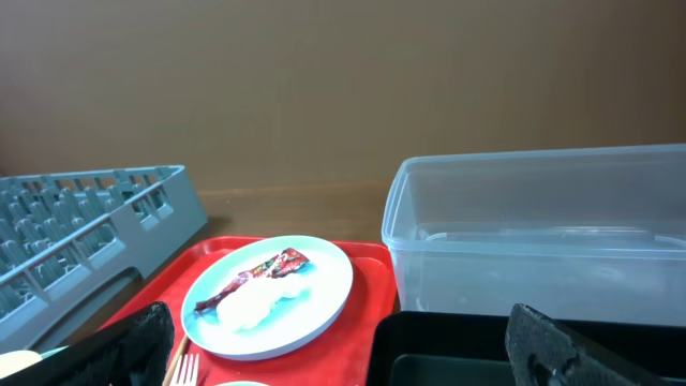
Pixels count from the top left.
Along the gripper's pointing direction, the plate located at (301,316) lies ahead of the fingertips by nineteen centimetres.
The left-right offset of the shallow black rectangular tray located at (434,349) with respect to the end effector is eight centimetres to the right.
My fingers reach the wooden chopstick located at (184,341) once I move fifteen centimetres to the left, twenty-one centimetres down and eighteen centimetres forward.
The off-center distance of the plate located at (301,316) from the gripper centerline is four centimetres to the left.
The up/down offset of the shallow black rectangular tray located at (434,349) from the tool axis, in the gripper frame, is seventeen centimetres down.
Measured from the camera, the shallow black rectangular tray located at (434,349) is twenty-nine centimetres away.
